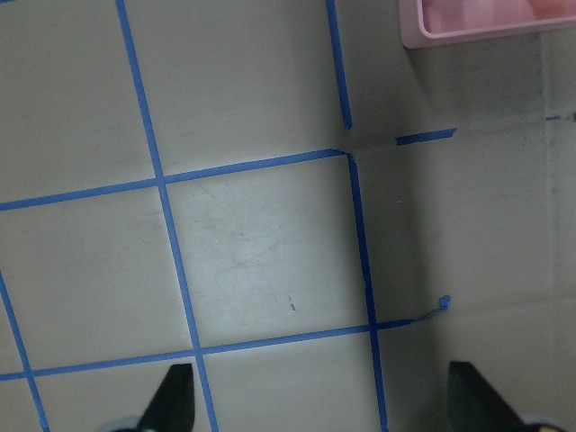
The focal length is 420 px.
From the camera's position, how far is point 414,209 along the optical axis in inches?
20.73

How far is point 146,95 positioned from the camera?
0.500 m

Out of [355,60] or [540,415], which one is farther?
[540,415]

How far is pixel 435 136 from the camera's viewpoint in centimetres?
50.8

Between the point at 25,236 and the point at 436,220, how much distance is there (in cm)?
53.0

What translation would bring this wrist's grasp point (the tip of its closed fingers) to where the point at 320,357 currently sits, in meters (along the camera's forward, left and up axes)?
(0.409, -0.028, -0.137)

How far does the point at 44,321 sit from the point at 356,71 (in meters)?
0.523

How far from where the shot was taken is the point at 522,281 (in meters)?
0.546

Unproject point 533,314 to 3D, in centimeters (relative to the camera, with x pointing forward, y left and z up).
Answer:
(55.6, -32.3, -13.3)

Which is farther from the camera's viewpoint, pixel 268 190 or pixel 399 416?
pixel 399 416

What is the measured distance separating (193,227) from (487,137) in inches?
15.02

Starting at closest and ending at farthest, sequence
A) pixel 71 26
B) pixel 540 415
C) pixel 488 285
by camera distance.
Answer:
pixel 71 26 → pixel 488 285 → pixel 540 415

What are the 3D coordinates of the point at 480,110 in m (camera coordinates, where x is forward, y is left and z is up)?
(0.501, -0.227, 0.127)

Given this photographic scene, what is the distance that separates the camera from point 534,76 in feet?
1.619

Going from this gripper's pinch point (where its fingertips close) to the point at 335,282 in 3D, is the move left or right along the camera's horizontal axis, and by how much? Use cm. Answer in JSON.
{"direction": "right", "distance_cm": 4.5}

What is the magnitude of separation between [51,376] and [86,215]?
24.3 cm

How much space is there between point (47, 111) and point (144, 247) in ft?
0.665

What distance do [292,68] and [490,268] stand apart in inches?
14.07

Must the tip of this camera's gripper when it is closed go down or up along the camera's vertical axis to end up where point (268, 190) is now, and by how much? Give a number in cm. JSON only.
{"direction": "up", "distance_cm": 9.0}

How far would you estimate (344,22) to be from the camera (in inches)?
18.97

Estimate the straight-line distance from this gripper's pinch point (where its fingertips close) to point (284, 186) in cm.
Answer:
37.4

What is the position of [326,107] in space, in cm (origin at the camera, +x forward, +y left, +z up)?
(50.2, -4.1, 13.0)

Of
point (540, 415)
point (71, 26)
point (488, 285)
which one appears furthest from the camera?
point (540, 415)

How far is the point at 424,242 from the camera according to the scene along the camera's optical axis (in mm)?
535

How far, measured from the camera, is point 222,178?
52.0 centimetres

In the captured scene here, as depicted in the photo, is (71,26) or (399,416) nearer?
(71,26)

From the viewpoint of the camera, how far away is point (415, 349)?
1.857 feet
